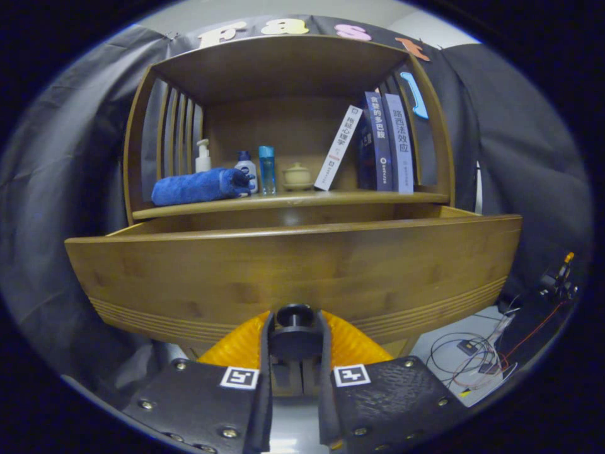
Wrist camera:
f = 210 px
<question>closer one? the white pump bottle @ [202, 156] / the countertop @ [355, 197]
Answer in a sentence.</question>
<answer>The countertop is in front.</answer>
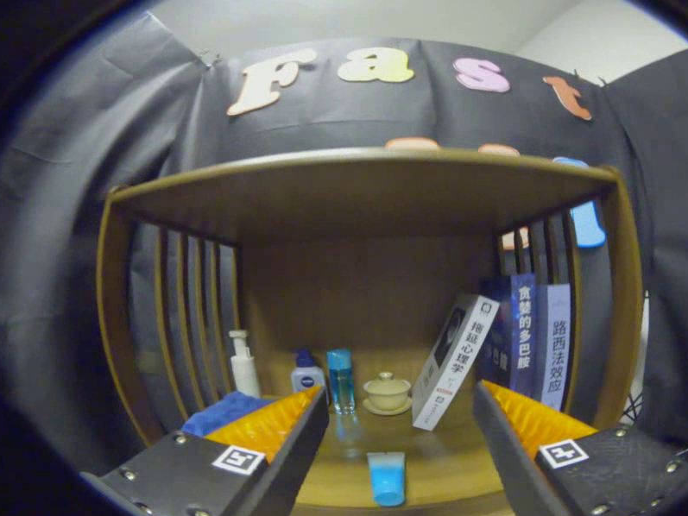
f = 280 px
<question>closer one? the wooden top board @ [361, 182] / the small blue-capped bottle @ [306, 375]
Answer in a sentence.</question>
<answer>The wooden top board is in front.</answer>
